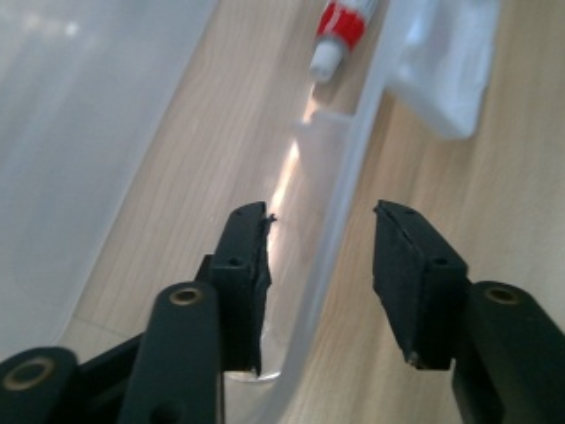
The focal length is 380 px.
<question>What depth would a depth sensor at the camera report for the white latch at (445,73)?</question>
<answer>Looks like 137 mm.</answer>
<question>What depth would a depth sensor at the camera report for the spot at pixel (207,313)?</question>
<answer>Looks like 66 mm.</answer>
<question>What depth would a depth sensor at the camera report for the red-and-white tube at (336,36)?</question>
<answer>Looks like 196 mm.</answer>
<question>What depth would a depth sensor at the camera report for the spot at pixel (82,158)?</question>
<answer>Looks like 229 mm.</answer>
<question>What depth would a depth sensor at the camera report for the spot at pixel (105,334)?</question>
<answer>Looks like 196 mm.</answer>
